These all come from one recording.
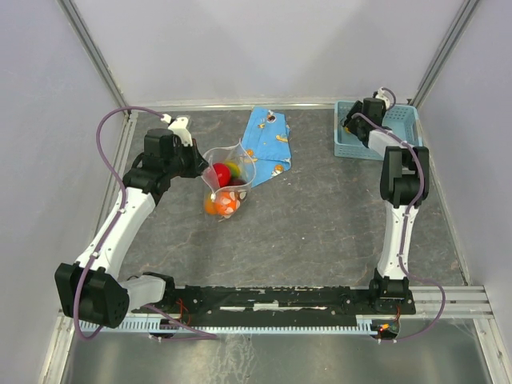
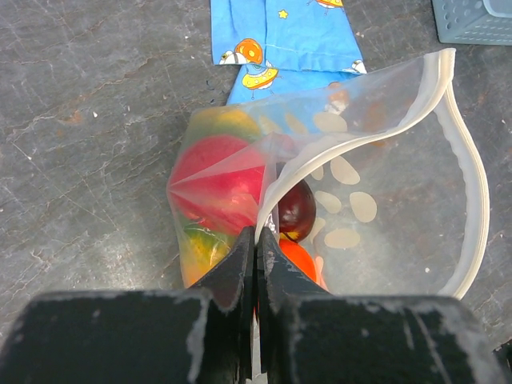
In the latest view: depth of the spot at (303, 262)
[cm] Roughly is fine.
27 centimeters
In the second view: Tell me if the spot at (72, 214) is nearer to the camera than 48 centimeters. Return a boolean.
True
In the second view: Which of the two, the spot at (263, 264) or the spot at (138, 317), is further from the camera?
The spot at (263, 264)
